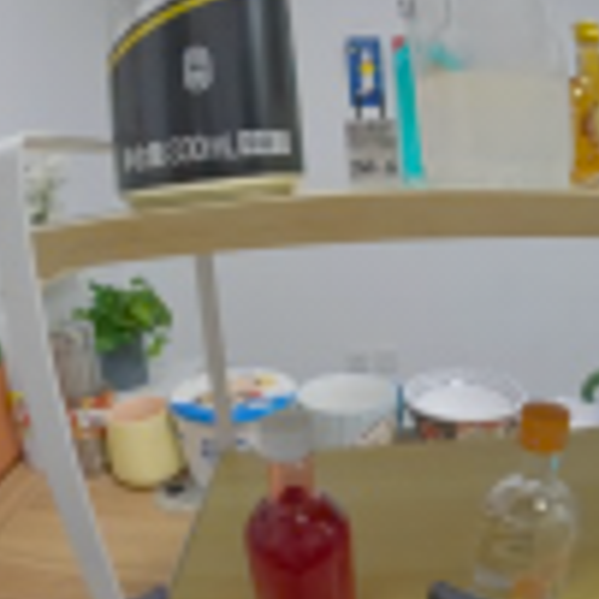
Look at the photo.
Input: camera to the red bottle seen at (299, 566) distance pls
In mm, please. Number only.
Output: 151
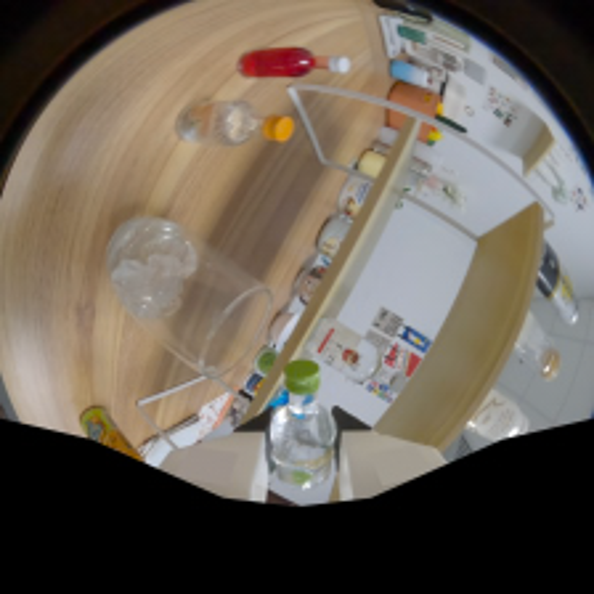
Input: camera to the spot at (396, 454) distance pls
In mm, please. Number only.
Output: 68
